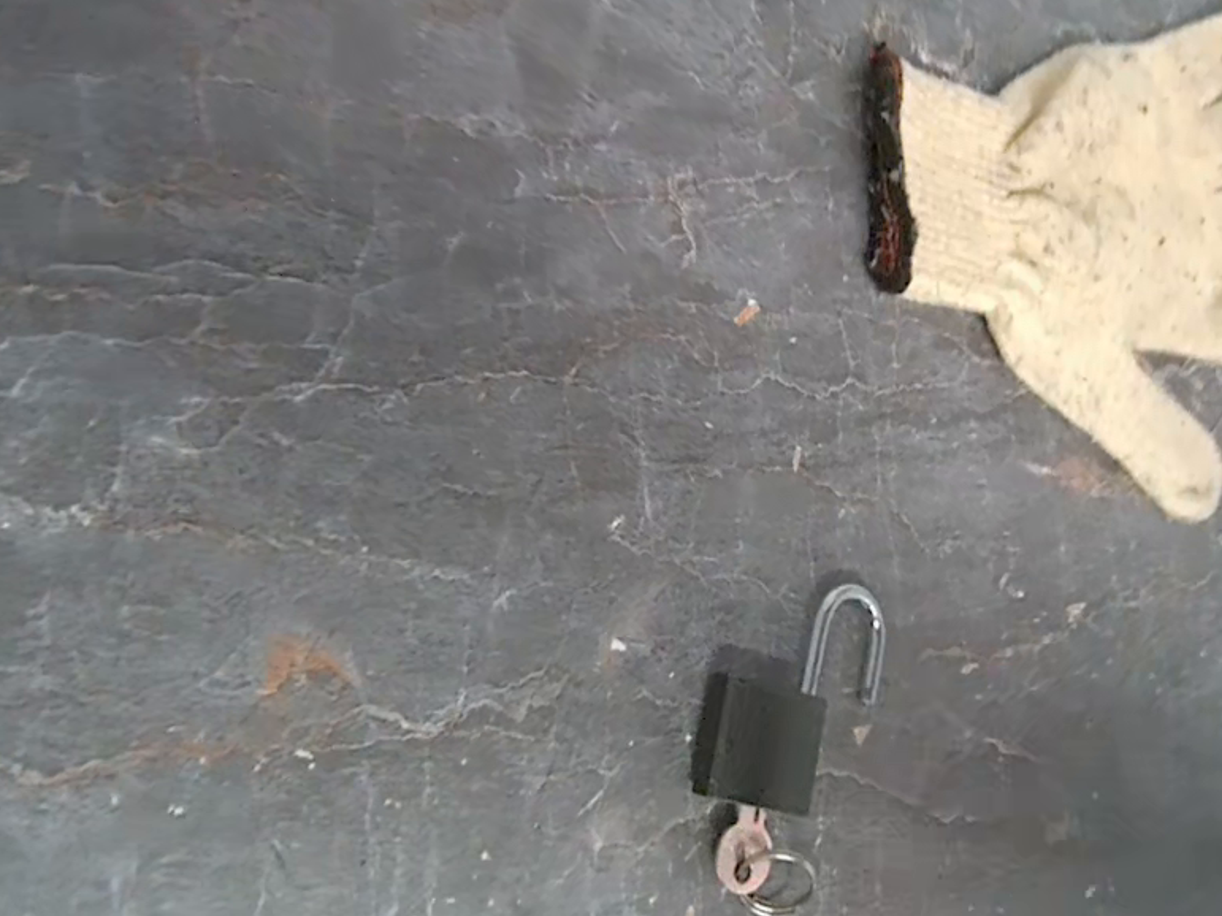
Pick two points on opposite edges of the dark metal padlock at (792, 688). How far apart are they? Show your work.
Real size ~ 6.8 cm
Edges: (725, 799), (856, 583)
Size in the image = sqrt((856 - 725)**2 + (799 - 583)**2) = 253 px
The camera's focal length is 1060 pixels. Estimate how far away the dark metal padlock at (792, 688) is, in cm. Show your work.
Distance from the camera = focal length * real size / size in the image = 1060 * 6.8 / 253 = 28.5 cm
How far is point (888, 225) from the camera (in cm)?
30.1
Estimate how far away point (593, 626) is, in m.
0.259
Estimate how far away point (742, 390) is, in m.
0.285
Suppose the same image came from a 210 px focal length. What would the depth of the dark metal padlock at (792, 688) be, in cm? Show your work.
Distance from the camera = focal length * real size / size in the image = 210 * 6.8 / 253 = 5.6 cm
